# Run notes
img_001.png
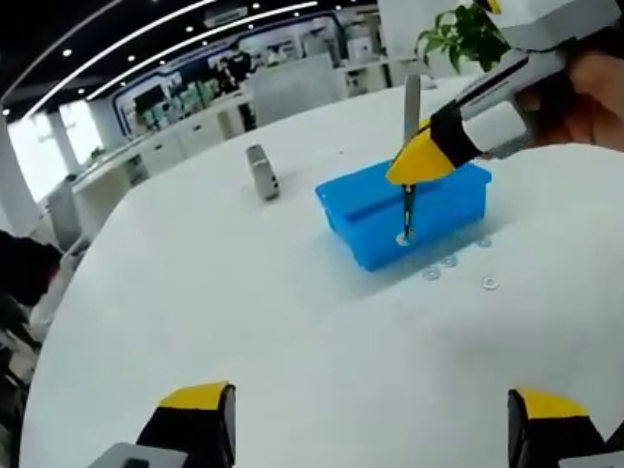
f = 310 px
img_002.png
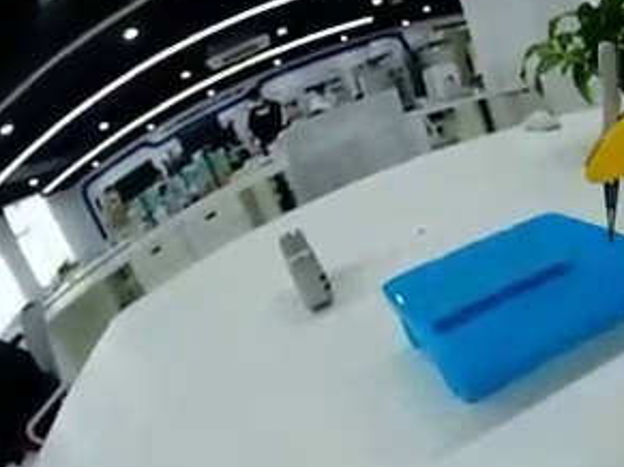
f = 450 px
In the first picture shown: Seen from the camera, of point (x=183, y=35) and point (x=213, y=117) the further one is point (x=183, y=35).
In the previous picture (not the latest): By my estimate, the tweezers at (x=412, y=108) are 0.18 metres from the camera.
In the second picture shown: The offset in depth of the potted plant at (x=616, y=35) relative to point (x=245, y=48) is -4.49 metres.
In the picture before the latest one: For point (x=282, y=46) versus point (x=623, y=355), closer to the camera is point (x=623, y=355).
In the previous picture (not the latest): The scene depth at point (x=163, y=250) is 0.49 metres.
